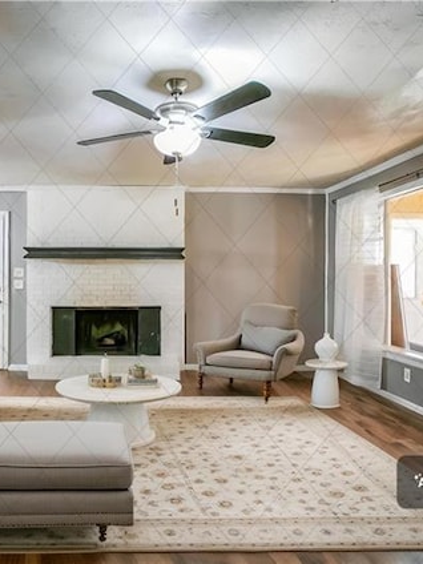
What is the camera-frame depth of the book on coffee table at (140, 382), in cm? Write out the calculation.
Edge pixels: (126, 382), (158, 382)
Actual size parallel to the image plane ≈ 22.3 cm
Size in pixels = 158 - 126 = 32 px
Focal length ≈ 500 px
Depth = focal length · actual size / size in pixels = 500 · 22.3 / 32 = 348.4 cm
